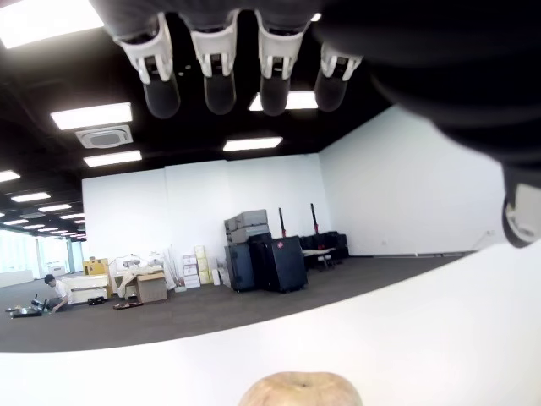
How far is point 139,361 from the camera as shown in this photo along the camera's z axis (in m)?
0.466

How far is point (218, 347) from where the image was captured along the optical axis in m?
0.521

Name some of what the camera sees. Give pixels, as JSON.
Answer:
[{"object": "apple", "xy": [301, 389]}]

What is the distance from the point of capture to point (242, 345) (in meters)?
0.512

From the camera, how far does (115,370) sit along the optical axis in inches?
16.97

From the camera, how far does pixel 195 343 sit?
0.551 metres

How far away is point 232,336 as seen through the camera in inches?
22.47
